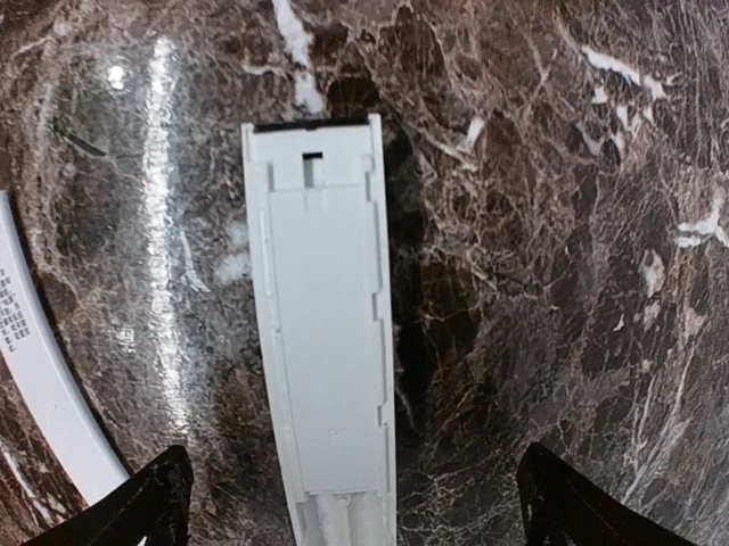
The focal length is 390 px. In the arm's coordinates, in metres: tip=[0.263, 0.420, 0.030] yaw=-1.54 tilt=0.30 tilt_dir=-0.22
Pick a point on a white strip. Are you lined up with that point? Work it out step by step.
White strip: pixel (43, 380)
Where the gripper would land: (355, 471)
Error right in the picture ~ -0.103 m
Error up in the picture ~ 0.017 m
Picture right, in the arm's axes = (cos(yaw), sin(yaw)) = (cos(-1.54), sin(-1.54)) = (0.031, -1.000)
Picture up, in the arm's axes = (-sin(yaw), cos(yaw)) = (1.000, 0.031)
Move = error right * picture right + error up * picture up = -0.103 * (0.031, -1.000) + 0.017 * (1.000, 0.031) = (0.014, 0.104) m
Target = tip + move = (0.263, 0.420) + (0.014, 0.104) = (0.277, 0.524) m
Length of the move = sqrt(0.014**2 + 0.104**2) = 0.105 m
Lined up (within 0.02 m)? 0.105 >= 0.02, so no
